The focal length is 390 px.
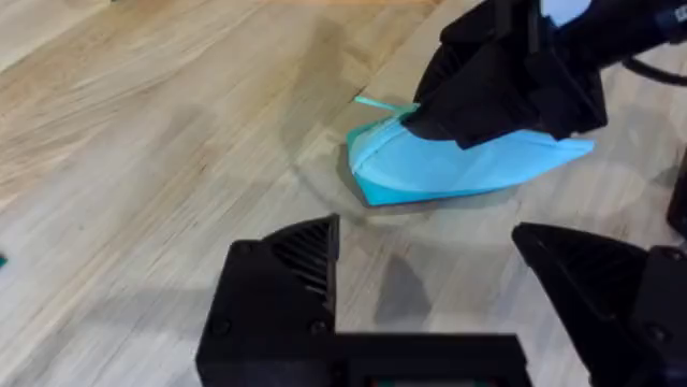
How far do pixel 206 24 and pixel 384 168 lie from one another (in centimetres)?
23.5

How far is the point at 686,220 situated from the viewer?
1.534 ft

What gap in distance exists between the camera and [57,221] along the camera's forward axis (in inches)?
11.78

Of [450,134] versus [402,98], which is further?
[402,98]

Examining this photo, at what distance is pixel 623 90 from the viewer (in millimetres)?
538

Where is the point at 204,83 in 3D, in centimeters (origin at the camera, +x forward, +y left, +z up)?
(36.9, 12.9, 10.8)

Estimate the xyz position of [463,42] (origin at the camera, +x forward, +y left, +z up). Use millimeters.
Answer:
(258, -81, 102)

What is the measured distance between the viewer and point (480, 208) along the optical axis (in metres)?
0.408

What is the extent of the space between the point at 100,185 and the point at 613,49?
0.358 m

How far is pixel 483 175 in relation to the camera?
1.184 feet

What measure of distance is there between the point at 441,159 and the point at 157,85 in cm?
26.3

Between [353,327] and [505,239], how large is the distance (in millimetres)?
186

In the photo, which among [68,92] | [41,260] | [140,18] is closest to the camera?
[41,260]

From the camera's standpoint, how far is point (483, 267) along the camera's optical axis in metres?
0.386

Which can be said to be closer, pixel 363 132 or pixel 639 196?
pixel 363 132

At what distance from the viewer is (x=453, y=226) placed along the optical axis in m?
0.392

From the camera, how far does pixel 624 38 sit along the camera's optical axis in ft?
0.632

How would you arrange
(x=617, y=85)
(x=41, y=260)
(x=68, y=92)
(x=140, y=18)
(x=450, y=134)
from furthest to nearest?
(x=617, y=85) → (x=140, y=18) → (x=68, y=92) → (x=41, y=260) → (x=450, y=134)

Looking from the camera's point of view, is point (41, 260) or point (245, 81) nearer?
point (41, 260)

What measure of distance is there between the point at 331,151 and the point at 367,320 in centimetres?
16.2

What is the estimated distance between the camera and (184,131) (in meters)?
0.349

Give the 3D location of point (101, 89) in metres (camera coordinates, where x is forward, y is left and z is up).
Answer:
(0.341, 0.209, 0.094)

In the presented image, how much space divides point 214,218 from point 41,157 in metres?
0.141
